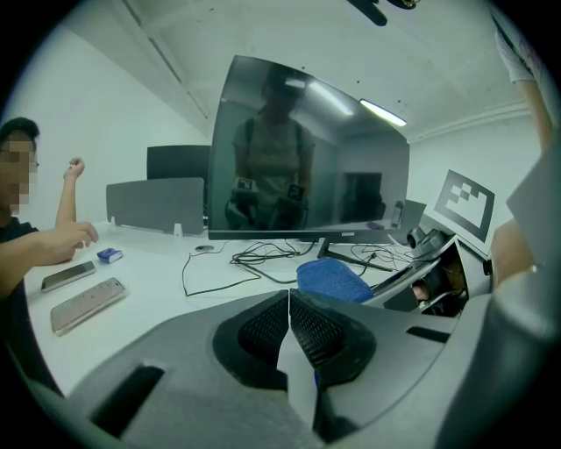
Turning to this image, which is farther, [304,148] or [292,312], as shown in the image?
[304,148]

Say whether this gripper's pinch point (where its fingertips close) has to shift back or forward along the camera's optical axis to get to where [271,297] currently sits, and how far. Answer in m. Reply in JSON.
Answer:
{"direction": "back", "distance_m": 0.026}

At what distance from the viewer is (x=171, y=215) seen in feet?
1.552

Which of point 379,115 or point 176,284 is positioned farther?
point 379,115

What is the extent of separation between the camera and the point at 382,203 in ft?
1.125

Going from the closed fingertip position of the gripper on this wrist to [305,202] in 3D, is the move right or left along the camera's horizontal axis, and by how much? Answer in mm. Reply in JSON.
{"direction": "right", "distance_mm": 34}

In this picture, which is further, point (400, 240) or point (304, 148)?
point (400, 240)

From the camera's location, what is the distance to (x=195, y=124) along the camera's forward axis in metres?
2.268

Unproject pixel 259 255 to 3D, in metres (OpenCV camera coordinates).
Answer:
(-0.074, 0.092, 0.382)

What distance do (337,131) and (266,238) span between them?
28.0 cm

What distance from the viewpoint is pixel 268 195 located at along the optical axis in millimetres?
229

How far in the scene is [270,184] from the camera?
0.227 m

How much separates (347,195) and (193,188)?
544mm

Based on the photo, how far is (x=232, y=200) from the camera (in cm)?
20.9

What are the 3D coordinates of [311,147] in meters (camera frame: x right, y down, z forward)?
(0.054, -0.152, 0.239)

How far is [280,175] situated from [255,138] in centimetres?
7.8

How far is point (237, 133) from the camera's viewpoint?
0.620 feet

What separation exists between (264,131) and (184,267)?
0.341 m

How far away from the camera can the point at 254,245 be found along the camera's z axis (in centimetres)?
46.9

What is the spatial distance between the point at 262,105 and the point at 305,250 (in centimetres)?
42.4

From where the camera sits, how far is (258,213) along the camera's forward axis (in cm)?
22.7

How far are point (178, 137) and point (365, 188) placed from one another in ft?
10.030

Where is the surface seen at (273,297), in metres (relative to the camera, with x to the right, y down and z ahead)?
(-0.008, 0.050, 0.084)

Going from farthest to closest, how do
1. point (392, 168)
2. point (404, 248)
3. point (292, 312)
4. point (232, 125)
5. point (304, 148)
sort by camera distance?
1. point (404, 248)
2. point (392, 168)
3. point (304, 148)
4. point (232, 125)
5. point (292, 312)

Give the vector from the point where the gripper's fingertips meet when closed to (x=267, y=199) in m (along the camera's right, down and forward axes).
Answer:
(-0.037, -0.097, 0.120)

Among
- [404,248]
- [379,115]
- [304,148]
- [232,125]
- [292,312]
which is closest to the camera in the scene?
[292,312]

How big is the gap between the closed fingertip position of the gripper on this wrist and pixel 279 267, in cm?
23.2
